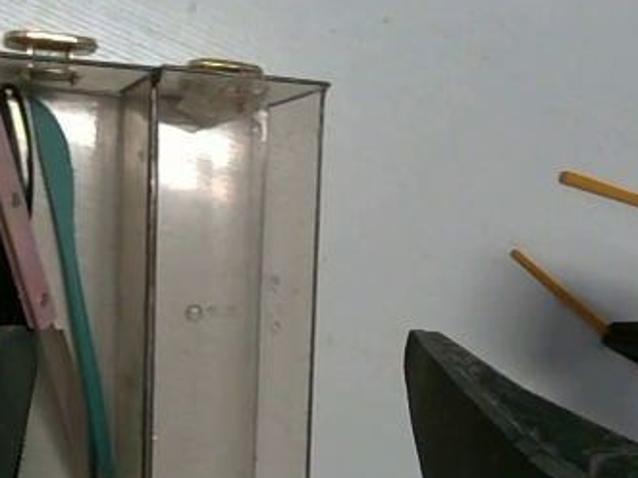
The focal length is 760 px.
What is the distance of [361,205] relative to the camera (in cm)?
42.9

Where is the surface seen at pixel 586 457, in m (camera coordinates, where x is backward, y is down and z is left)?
(-0.086, 0.024, -0.030)

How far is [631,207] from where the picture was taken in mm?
524

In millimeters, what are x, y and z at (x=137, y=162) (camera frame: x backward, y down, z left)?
(-365, -37, 89)

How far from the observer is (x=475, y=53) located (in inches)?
18.08

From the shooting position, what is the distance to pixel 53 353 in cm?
34.5

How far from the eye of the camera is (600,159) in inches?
20.05

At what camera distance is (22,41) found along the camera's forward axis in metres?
0.303

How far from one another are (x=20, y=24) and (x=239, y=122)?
116 mm

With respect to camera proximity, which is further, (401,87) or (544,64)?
(544,64)

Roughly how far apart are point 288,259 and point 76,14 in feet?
0.535

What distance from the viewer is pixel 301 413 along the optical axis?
1.352 feet

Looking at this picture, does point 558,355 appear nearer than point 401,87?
No

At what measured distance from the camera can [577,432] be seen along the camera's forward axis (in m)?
0.095

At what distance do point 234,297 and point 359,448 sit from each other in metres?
0.119

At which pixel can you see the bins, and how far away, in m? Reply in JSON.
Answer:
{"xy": [230, 351], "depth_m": 0.396}

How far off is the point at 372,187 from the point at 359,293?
6.0 cm
